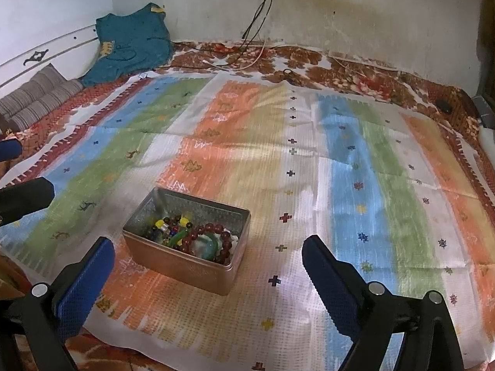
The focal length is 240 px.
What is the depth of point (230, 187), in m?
0.423
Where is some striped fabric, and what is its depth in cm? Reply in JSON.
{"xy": [45, 80], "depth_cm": 76.0}
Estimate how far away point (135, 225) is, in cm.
30.0
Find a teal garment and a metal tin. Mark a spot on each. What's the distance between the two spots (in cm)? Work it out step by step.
Teal garment: at (138, 36), depth ≈ 101.2 cm
Metal tin: at (209, 276), depth ≈ 24.9 cm
Gap across the image ≈ 89.4 cm
Depth gap = 101.2 − 24.9 = 76.3 cm
Straight-line distance = √(gap across the image² + depth gap²) = √(89.4² + 76.3²) = 117.5 cm
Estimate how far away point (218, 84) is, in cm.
77.1
